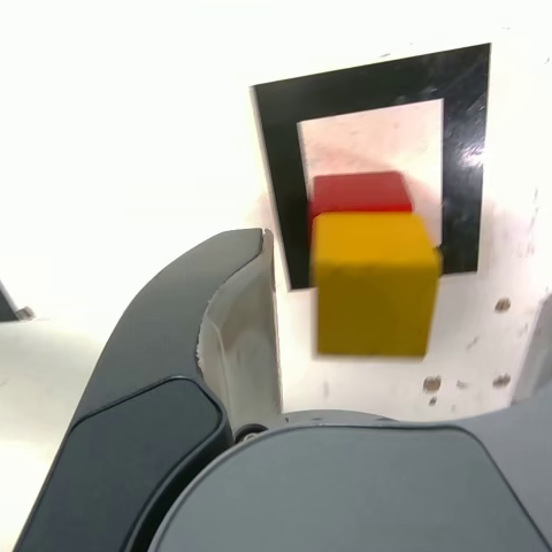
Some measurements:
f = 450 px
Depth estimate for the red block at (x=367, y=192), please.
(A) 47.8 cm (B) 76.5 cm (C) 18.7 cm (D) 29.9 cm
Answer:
C
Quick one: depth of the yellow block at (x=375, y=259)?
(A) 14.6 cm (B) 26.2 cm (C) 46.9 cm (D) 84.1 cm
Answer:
A
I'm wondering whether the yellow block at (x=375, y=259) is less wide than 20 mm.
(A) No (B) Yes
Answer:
A
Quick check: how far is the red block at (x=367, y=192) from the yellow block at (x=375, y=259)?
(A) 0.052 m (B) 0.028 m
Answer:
A
